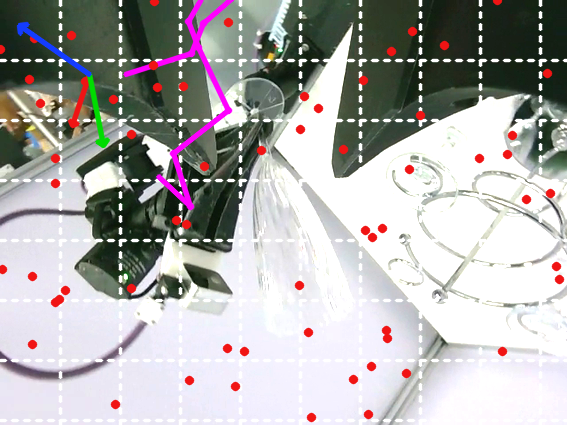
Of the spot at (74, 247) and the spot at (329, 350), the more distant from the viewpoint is the spot at (329, 350).
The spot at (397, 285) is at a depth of thirty-seven inches.
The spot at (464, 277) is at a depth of twenty-eight inches.
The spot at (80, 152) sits thirty-two inches from the camera.
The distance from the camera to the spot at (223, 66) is thirty-four inches.
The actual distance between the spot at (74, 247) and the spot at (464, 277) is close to thirty-three inches.
